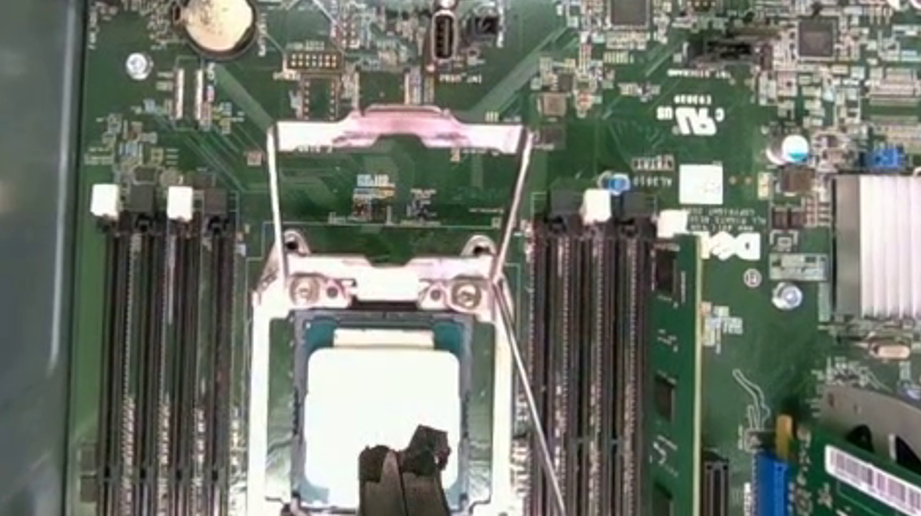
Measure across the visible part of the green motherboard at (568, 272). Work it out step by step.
True span: about 22.9 cm
Opposite edges: (75, 258), (836, 280)
Apparent span = sqrt((836 - 75)^2 + (280 - 258)^2) = 761 px
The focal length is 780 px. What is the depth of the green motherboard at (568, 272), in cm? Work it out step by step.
Distance = focal length * true span / apparent span = 780 * 22.9 / 761 = 23.5 cm
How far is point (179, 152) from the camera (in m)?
0.232
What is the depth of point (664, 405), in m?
0.213
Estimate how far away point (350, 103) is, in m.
0.233
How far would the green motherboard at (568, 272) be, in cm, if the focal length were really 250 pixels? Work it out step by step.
Distance = focal length * true span / apparent span = 250 * 22.9 / 761 = 7.5 cm
